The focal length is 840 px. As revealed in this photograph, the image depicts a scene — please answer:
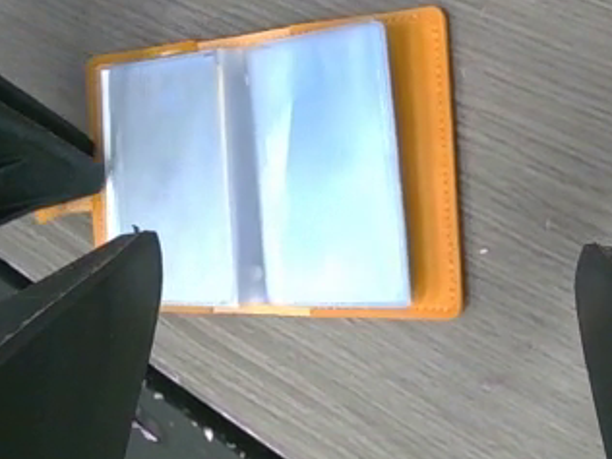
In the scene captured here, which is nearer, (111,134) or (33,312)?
(33,312)

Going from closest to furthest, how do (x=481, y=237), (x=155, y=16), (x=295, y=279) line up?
(x=481, y=237)
(x=295, y=279)
(x=155, y=16)

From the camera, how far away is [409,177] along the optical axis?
0.280 metres

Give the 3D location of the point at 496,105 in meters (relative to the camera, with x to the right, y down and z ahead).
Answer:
(0.063, -0.041, 0.268)

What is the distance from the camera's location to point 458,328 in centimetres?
28.2

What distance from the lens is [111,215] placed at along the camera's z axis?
34.5cm

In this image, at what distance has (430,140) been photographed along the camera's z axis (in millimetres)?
276

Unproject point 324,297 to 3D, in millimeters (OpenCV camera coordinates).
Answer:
(7, 23, 295)

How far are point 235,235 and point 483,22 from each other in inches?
4.65

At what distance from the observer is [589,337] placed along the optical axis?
139 millimetres

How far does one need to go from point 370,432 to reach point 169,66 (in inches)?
6.11

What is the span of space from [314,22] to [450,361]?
0.129 m

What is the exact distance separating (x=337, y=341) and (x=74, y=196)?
11.8 cm

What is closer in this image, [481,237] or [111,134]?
[481,237]

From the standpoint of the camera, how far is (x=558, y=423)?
26.8 cm

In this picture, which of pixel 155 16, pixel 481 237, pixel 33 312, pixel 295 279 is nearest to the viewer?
pixel 33 312

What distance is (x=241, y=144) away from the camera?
1.012ft

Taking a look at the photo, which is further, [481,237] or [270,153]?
[270,153]

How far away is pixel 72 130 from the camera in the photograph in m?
0.339

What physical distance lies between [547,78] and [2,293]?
26.4 cm

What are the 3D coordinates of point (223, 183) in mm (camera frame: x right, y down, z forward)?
(-30, -18, 314)

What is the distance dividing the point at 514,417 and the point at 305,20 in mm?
156

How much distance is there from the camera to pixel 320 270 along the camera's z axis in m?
0.294
